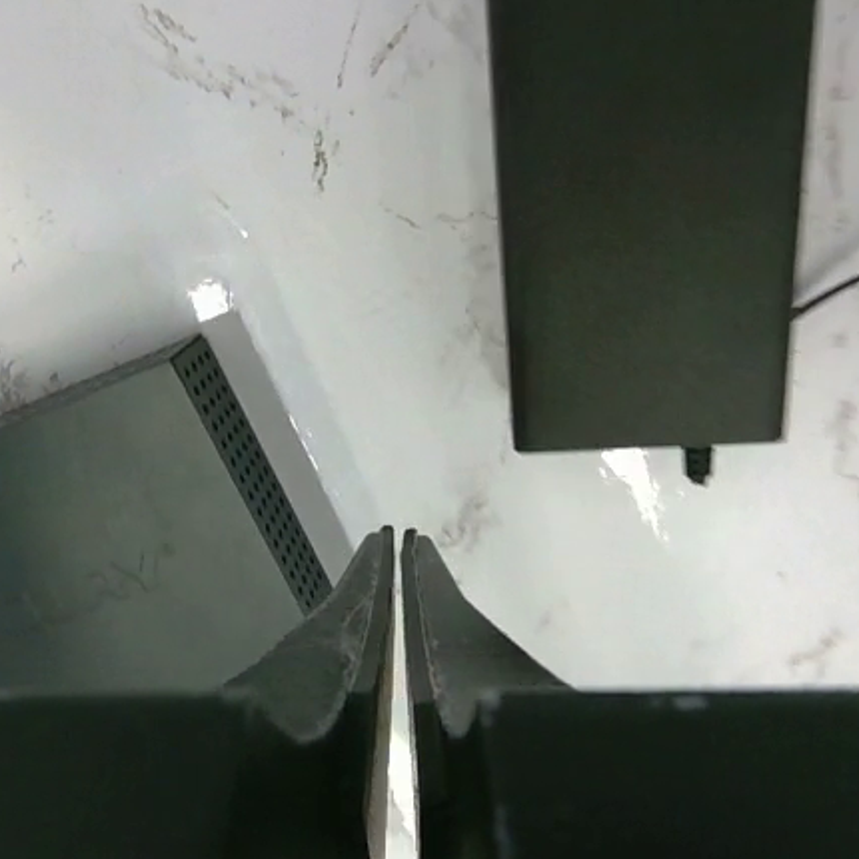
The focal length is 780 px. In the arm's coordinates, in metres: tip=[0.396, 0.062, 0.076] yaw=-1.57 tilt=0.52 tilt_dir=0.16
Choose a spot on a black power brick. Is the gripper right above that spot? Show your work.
Black power brick: at (650, 204)
Going straight down, the gripper lands at: (420, 437)
Gap right in the image: about 0.047 m
Gap up in the image: about 0.063 m
Image right, in the arm's axes = (cos(yaw), sin(yaw)) = (cos(-1.57), sin(-1.57)) = (0.001, -1.000)
Image up, in the arm's axes = (-sin(yaw), cos(yaw)) = (1.000, 0.001)
Move = gap right * image right + gap up * image up = 0.047 * (0.001, -1.000) + 0.063 * (1.000, 0.001) = (0.063, -0.047) m
Goal = tip + move = (0.396, 0.062) + (0.063, -0.047) = (0.459, 0.015) m
Distance to move = sqrt(0.063^2 + (-0.047)^2) = 0.079 m
Lined up (within 0.02 m)? 0.079 >= 0.02, so no
